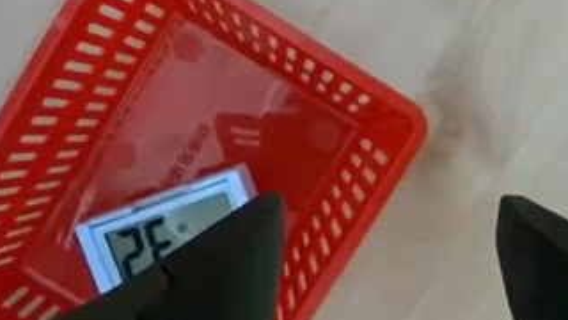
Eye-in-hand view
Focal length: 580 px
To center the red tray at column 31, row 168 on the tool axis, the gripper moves 4.5 inches left and 1.1 inches down.
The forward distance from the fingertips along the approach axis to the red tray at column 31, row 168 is 3.2 inches.
